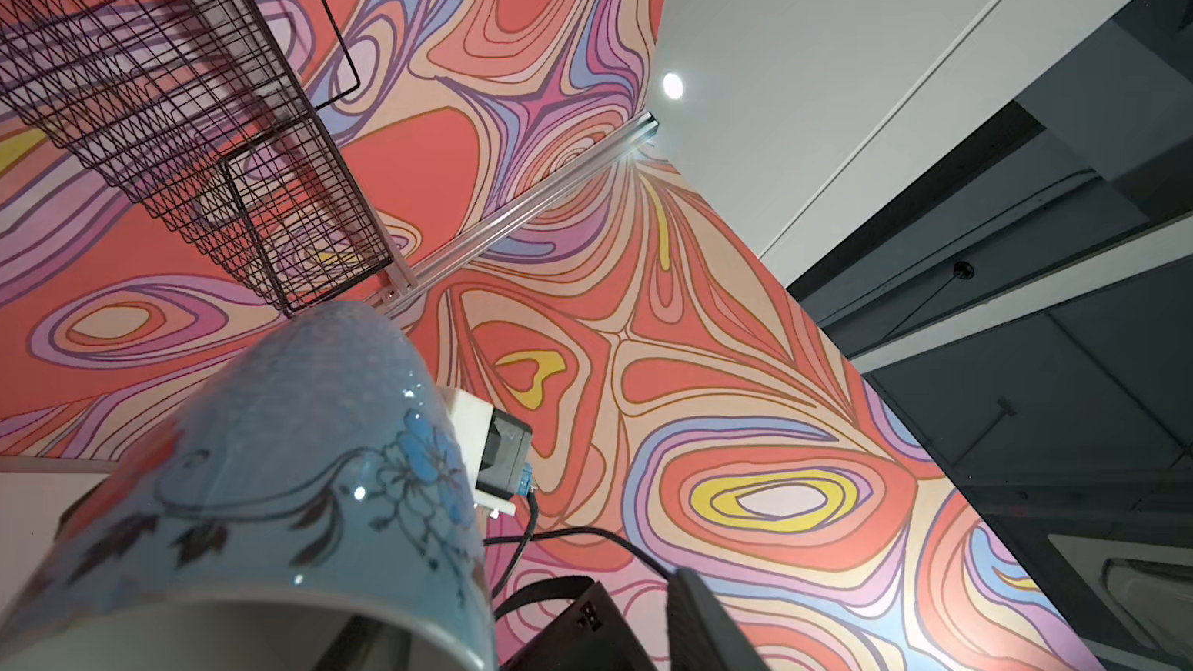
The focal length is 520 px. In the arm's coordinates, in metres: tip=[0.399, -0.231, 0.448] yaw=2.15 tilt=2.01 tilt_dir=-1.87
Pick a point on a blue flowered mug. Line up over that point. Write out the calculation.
Blue flowered mug: pixel (281, 518)
Where the gripper would land: (479, 654)
Gap right in the image ~ -0.033 m
Gap up in the image ~ -0.024 m, after correcting for the viewing angle (in raw pixels, the point is above the landing spot)
Image right, in the arm's axes = (cos(yaw), sin(yaw)) = (cos(2.15), sin(2.15)) = (-0.547, 0.837)
Image up, in the arm's axes = (-sin(yaw), cos(yaw)) = (-0.837, -0.547)
Move = gap right * image right + gap up * image up = -0.033 * (-0.547, 0.837) + (-0.024) * (-0.837, -0.547) = (0.038, -0.014) m
Target = tip + move = (0.399, -0.231) + (0.038, -0.014) = (0.437, -0.245) m
Distance to move = sqrt(0.038**2 + (-0.014)**2) = 0.040 m
Lined up already (within 0.02 m)? 0.040 >= 0.02, so no
